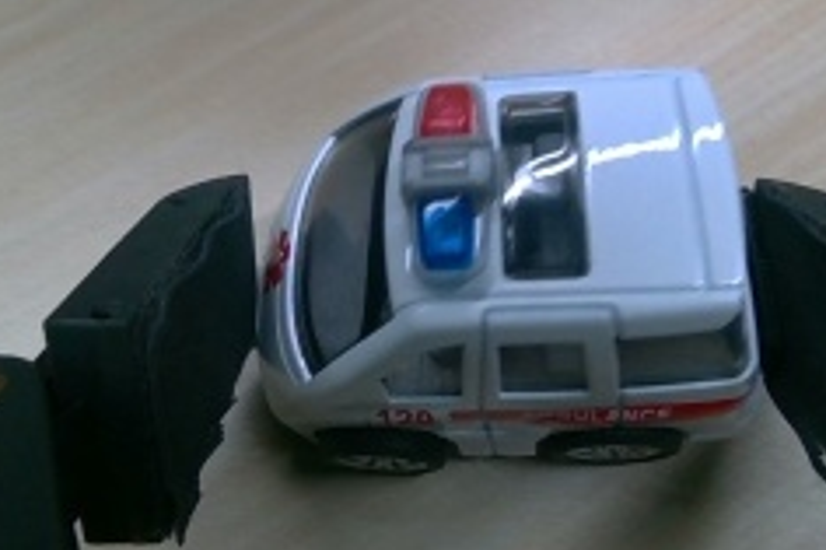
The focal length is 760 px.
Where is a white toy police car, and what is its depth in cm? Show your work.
Pixel: (505, 289)
Opposite edges: (264, 283), (743, 260)
Span in the image = √((743 − 264)² + (283 − 260)²) = 480 px
Real span ≈ 5.4 cm
Distance = focal length × real span / span in the image = 760 × 5.4 / 480 = 8.6 cm
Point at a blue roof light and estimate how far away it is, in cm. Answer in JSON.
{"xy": [446, 215], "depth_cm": 8.2}
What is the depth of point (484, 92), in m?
0.094
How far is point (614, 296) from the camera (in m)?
0.079
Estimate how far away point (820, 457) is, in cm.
8.0
